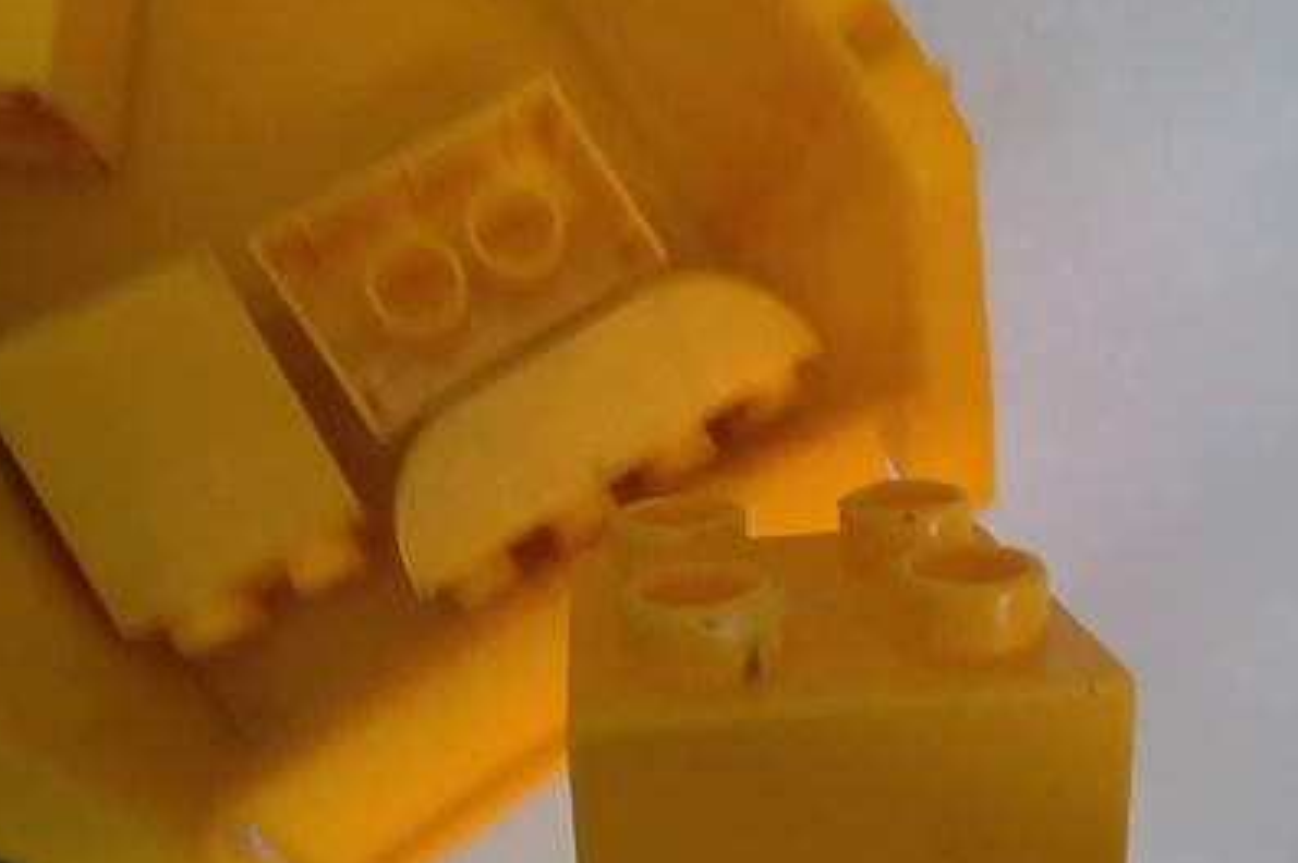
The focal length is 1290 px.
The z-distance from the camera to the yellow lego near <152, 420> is 160 mm.
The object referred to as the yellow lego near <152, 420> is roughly 46 mm long.
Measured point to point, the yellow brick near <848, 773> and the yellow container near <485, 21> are 169 mm apart.
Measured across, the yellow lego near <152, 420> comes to 32 mm.
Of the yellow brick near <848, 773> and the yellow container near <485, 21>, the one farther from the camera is the yellow container.
